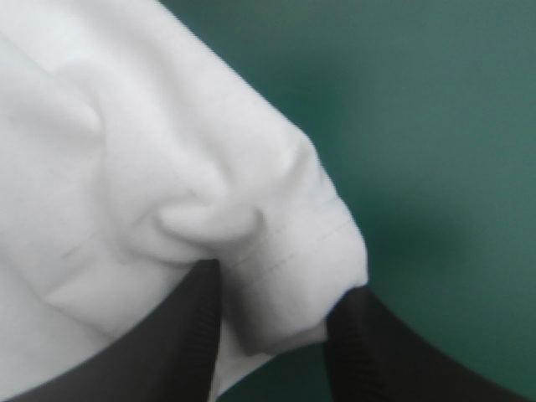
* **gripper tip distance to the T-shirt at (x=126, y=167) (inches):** 2.1
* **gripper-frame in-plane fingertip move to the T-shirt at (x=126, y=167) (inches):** 1.6 left, 1.4 up
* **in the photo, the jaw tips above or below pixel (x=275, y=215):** below
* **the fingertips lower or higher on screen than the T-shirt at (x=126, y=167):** lower
